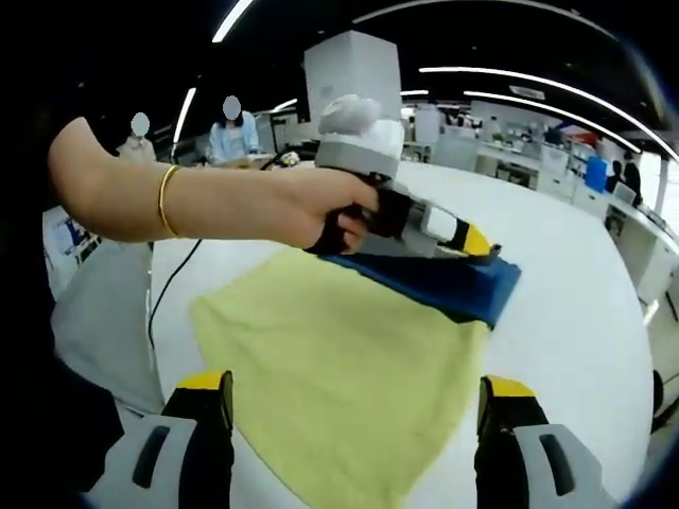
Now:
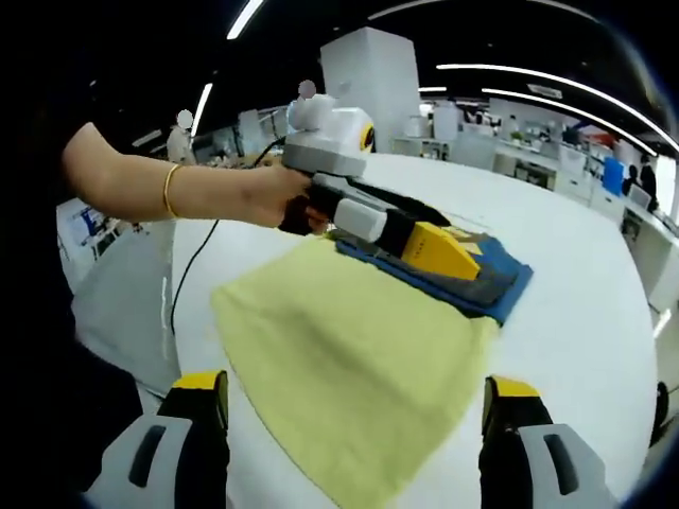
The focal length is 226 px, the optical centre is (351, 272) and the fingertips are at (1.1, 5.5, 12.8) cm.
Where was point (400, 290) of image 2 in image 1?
[385, 296]
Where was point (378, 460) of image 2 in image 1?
[370, 475]
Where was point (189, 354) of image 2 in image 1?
[169, 369]
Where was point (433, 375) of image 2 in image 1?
[424, 384]
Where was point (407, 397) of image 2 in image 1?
[399, 408]
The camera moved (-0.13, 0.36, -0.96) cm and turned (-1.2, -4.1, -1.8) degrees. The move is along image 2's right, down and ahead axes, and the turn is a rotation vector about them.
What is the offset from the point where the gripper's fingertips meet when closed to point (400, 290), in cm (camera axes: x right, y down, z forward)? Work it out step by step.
In image 1: (385, 296)
Lens distortion: small
Without the rotation = (385, 296) rotated by (1.2, 4.1, 1.8) degrees = (401, 293)
Disparity in y = 293 - 290 = 3 px, too small to triangulate
Depth ~ 28.2 cm
Right of the camera ~ 6.3 cm
Down from the camera ~ 2.3 cm
From the fingertips = (right, down, depth) - fingertips = (6.3, 2.3, 28.2) - (1.1, 5.5, 12.8) = (5.2, -3.2, 15.4) cm
Between the fingers? no
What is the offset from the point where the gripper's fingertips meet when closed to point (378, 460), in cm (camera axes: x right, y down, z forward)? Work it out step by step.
In image 1: (370, 475)
Lens distortion: too large to triangulate
Depth ~ 12.8 cm
Right of the camera ~ 2.1 cm
Down from the camera ~ 14.6 cm
From the fingertips = (right, down, depth) - fingertips = (2.1, 14.6, 12.8) - (1.1, 5.5, 12.8) = (1.0, 9.1, 0.0) cm
Between the fingers? no
